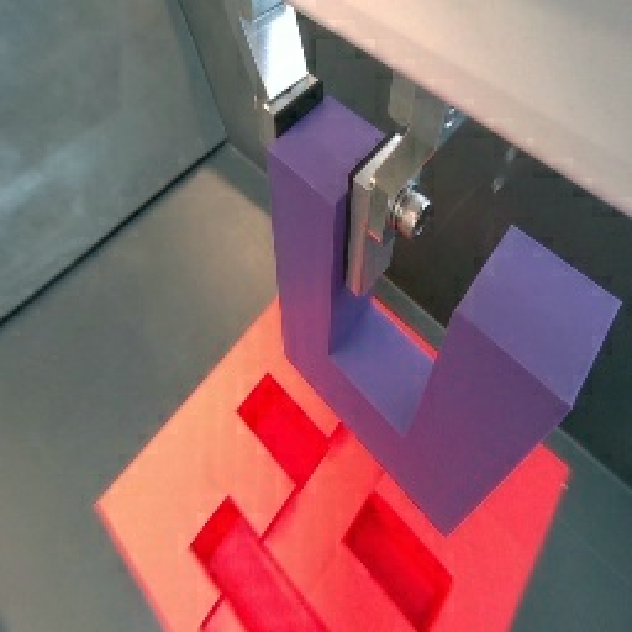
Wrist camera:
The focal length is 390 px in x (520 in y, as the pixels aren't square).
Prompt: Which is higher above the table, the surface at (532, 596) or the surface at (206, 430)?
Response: surface at (206, 430)

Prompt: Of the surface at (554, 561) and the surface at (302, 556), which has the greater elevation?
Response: surface at (302, 556)

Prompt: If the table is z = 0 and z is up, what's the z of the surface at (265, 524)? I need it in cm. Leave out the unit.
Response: 5.3

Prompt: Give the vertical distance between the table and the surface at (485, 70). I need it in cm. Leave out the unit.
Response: 28.2

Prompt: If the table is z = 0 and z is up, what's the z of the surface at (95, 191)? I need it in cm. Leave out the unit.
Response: 2.9

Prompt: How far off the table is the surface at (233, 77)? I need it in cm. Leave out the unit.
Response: 6.7

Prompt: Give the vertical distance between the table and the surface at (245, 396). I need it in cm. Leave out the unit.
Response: 5.3

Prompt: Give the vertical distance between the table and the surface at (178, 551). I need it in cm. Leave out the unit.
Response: 5.3

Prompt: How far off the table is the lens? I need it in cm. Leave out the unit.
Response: 31.7

